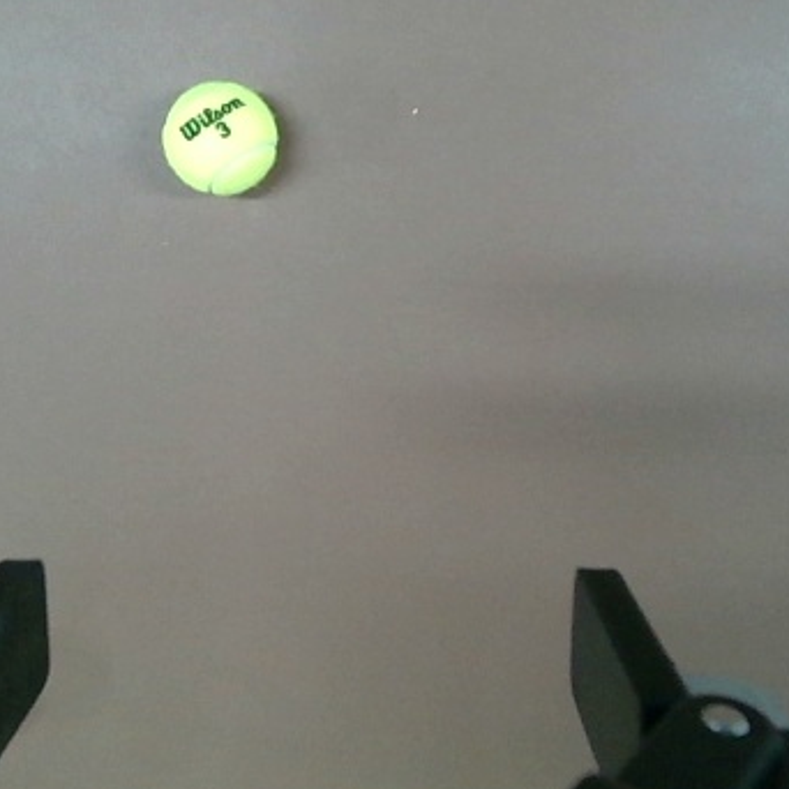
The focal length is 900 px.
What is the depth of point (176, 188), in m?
0.582
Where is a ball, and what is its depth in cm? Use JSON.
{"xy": [218, 137], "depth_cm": 51.7}
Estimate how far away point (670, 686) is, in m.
0.116
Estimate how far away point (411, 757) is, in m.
0.634
